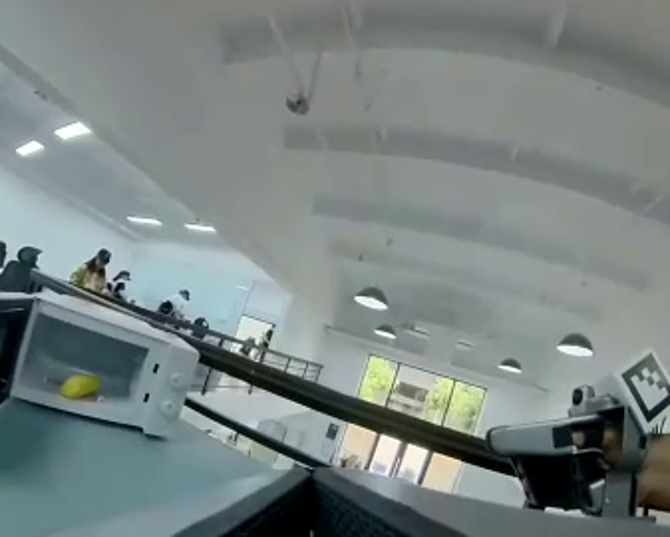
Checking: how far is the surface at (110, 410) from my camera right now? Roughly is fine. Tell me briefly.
In this image, the depth of the surface at (110, 410) is roughly 56 cm.

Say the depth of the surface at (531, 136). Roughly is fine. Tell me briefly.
Along the camera's viewing axis, the surface at (531, 136) is 274 cm out.

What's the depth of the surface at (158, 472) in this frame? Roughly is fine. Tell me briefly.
The camera sees the surface at (158, 472) at a depth of 46 cm.

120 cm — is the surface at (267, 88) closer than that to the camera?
No.

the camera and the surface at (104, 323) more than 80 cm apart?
No.

